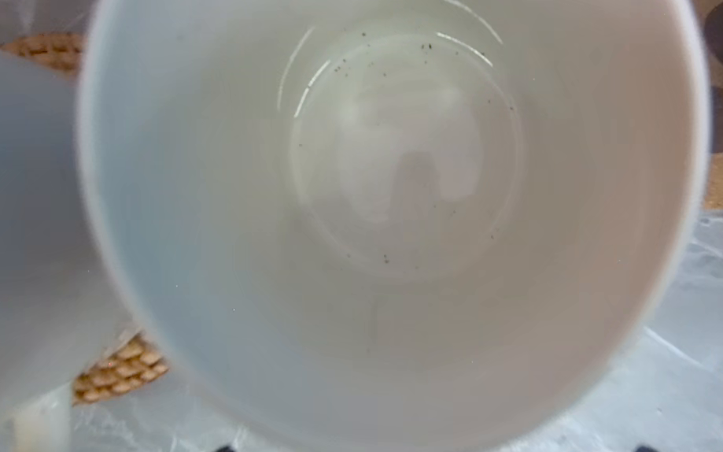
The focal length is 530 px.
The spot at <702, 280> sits 16.1 cm from the camera.
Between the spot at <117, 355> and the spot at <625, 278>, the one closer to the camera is the spot at <625, 278>.
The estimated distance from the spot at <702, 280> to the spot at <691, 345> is 2.0 cm.
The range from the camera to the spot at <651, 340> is 16.4 cm.
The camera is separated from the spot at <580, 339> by 7.7 cm.
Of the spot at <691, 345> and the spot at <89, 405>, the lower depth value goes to the spot at <691, 345>.
